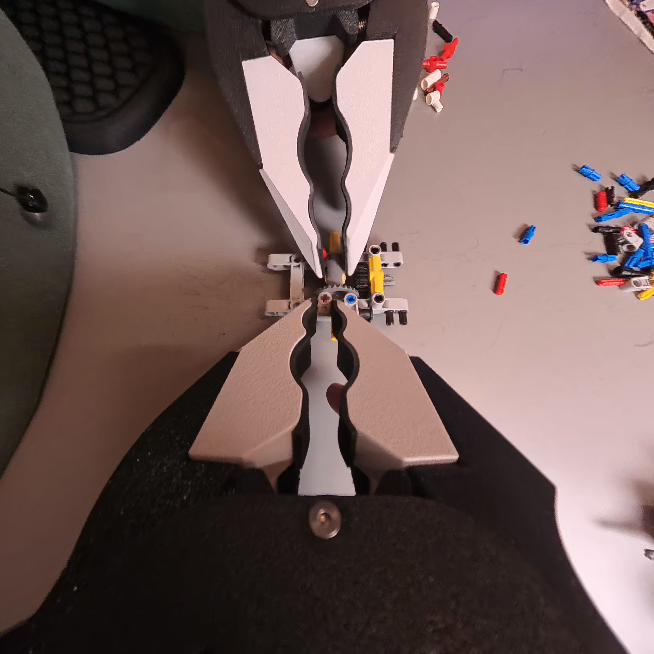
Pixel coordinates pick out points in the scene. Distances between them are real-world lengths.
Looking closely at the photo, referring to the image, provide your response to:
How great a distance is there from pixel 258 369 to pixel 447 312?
143 mm

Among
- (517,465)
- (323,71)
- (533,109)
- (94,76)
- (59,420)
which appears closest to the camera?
(517,465)

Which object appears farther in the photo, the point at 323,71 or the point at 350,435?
the point at 323,71

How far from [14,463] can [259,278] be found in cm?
17.7

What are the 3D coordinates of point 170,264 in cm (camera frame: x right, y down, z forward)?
(-10.9, -4.3, 19.0)

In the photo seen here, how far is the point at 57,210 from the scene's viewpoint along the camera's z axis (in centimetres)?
18.4

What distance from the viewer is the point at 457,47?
24.2cm

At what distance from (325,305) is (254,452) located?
0.308ft

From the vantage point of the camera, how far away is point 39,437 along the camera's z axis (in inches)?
6.39

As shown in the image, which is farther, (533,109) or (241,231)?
(533,109)

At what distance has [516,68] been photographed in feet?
0.778

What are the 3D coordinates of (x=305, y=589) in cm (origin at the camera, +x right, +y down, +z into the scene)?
(-0.3, 4.0, 4.2)

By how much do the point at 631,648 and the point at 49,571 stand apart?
30.7 centimetres

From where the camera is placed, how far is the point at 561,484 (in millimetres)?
160

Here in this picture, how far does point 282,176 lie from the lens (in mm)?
135

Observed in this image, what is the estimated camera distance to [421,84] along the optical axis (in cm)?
22.8

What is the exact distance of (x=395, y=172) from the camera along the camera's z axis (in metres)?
0.211
